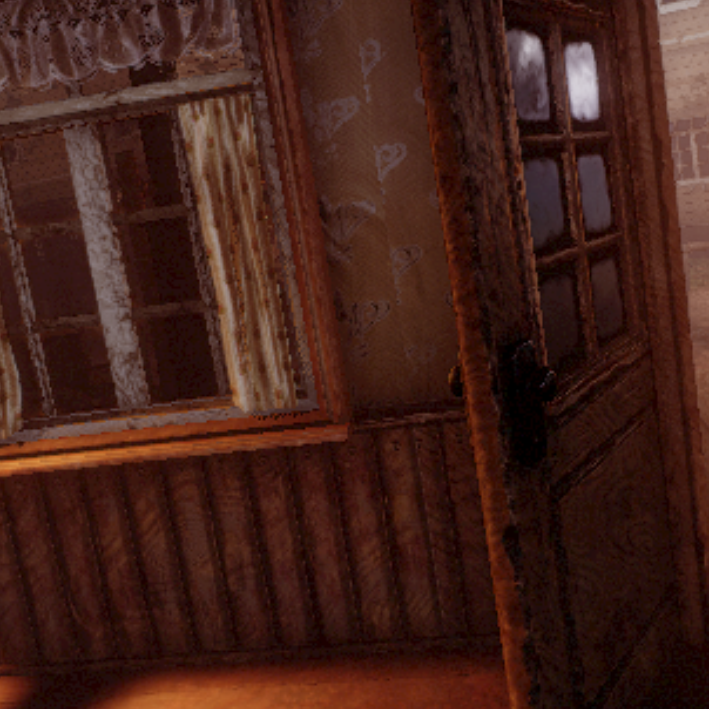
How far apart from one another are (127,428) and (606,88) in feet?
6.40

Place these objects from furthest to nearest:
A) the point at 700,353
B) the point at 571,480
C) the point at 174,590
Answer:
the point at 700,353, the point at 174,590, the point at 571,480

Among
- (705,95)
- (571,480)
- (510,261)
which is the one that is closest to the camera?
(510,261)

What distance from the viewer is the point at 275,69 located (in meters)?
2.31

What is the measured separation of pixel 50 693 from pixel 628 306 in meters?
2.44

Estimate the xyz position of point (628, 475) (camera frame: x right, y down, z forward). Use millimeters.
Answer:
(797, 343, 2148)

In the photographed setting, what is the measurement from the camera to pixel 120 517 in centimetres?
284

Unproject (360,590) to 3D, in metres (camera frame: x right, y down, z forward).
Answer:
(0.03, 0.81, 2.72)

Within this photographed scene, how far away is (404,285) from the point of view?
8.13 feet

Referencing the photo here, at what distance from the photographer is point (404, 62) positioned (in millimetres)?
2310

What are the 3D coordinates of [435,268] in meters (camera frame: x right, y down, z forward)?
(0.27, -0.29, 2.44)

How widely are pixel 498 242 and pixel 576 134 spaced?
56 centimetres

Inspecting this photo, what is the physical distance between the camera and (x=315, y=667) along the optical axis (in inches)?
108

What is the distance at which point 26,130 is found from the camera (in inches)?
103

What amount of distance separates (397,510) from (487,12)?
165cm

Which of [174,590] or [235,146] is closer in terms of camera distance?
[235,146]

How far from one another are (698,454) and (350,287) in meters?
1.23

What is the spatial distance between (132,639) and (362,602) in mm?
882

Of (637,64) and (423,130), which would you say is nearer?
(637,64)

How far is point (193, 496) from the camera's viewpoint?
9.07 feet

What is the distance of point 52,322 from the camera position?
2.79 metres

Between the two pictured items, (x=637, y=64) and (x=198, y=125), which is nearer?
(x=637, y=64)

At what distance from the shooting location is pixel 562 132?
1.89 m
